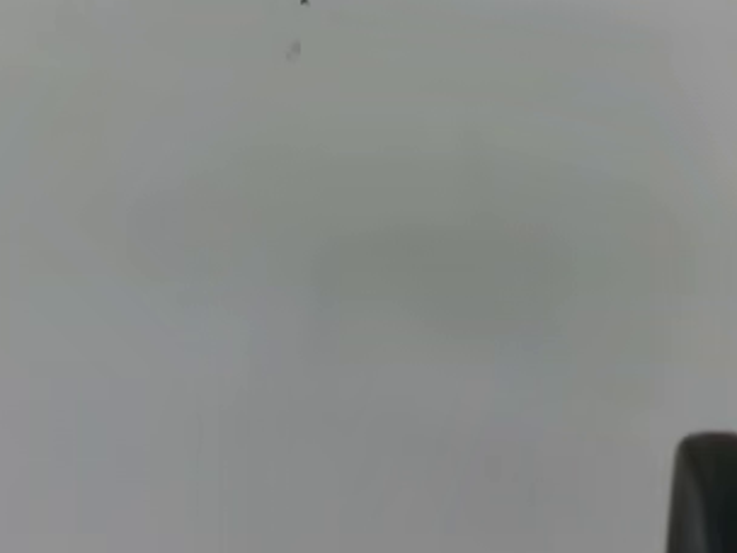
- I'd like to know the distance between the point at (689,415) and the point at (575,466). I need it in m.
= 0.041
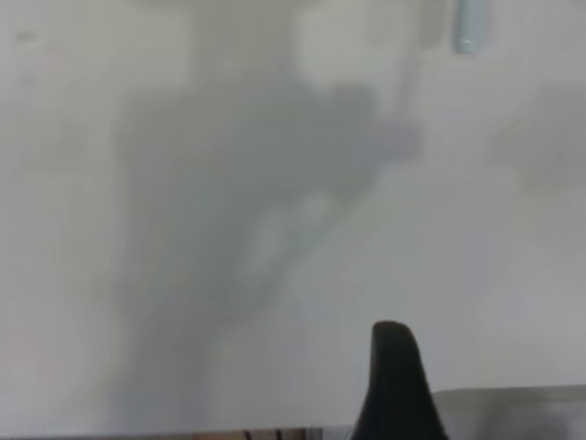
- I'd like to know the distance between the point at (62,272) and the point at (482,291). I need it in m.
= 0.243
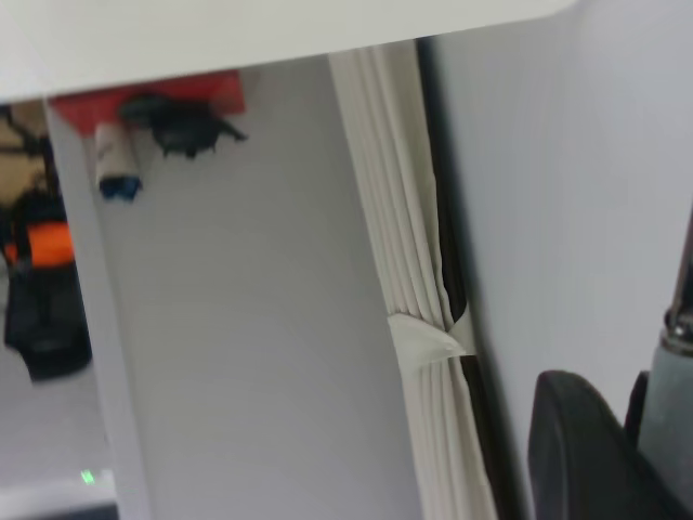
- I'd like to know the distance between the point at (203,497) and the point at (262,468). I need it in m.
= 0.132
